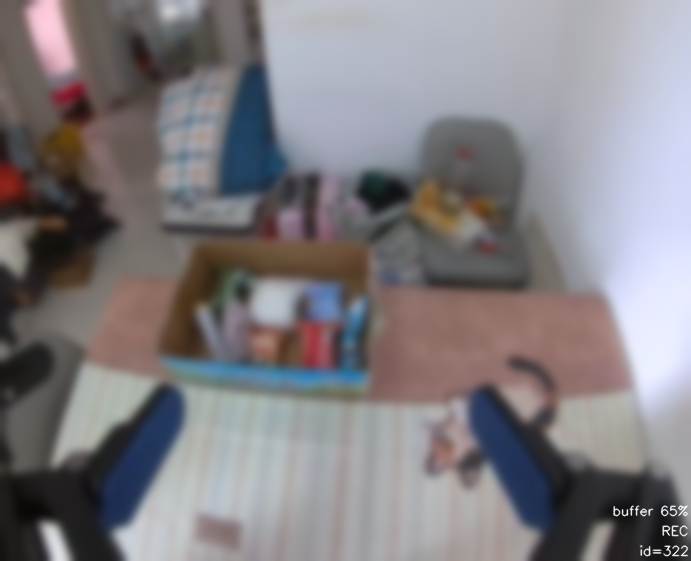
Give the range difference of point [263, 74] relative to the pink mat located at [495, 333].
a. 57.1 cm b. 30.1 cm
a
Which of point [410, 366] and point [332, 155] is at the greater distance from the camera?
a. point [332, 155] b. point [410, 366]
a
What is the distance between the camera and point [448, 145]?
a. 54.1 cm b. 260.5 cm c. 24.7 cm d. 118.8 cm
d
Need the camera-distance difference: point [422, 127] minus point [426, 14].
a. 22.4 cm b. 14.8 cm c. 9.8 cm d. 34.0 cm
d
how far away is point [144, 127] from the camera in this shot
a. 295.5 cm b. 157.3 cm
a
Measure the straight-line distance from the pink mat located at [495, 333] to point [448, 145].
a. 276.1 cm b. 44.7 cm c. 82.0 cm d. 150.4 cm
c
